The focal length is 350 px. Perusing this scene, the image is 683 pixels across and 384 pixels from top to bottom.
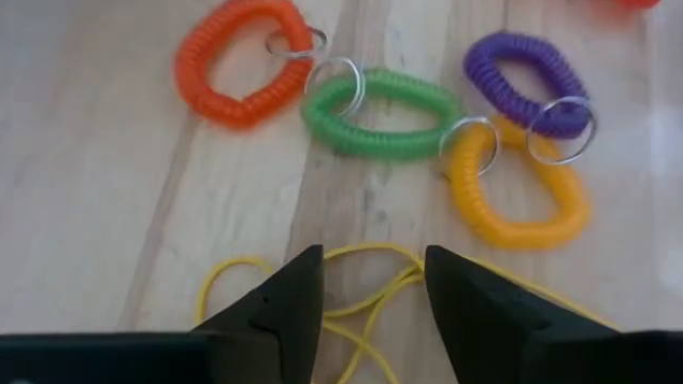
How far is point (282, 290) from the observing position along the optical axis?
73mm

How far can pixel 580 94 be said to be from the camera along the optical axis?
134 millimetres

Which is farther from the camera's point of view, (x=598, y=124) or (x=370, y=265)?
(x=598, y=124)

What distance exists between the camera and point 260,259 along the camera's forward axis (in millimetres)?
123

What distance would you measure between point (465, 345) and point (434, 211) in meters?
0.060

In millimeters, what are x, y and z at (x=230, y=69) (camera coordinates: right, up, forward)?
(-43, 48, 137)

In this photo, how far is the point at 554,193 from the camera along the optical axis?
13.5cm

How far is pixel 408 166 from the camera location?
0.135m

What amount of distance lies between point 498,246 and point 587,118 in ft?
0.193

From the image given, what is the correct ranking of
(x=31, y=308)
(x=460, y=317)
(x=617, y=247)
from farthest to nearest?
(x=617, y=247) → (x=31, y=308) → (x=460, y=317)

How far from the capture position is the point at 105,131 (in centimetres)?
12.8

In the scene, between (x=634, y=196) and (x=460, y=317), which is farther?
(x=634, y=196)

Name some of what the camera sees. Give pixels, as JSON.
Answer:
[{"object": "loose rubber bands", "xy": [352, 311]}]

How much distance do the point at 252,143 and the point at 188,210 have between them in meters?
0.033

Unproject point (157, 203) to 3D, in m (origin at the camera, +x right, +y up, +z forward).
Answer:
(-0.065, -0.004, 0.124)

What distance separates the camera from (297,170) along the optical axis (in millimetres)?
131

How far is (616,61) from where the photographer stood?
0.514 feet

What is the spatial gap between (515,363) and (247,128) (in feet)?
0.368
